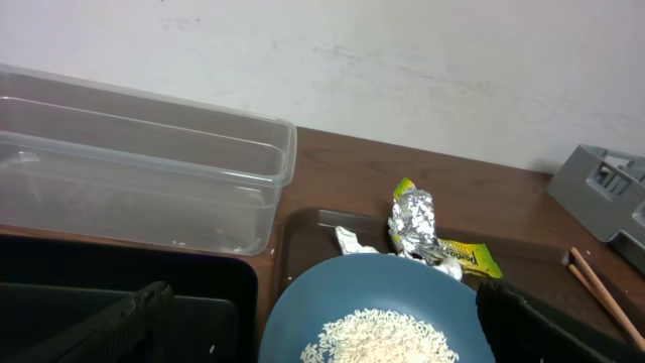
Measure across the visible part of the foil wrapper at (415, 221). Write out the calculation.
True span ≈ 5.3 cm
Edge pixels: (390, 229), (434, 216)
Apparent span = √((434 - 390)² + (229 - 216)²) = 46 px
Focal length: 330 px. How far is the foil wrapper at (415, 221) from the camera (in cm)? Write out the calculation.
Depth = focal length × true span / apparent span = 330 × 5.3 / 46 = 38.0 cm
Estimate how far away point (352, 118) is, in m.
0.613
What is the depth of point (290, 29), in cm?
52.8
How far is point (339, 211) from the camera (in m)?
0.392
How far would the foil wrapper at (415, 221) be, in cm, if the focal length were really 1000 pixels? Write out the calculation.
Depth = focal length × true span / apparent span = 1000 × 5.3 / 46 = 115.2 cm
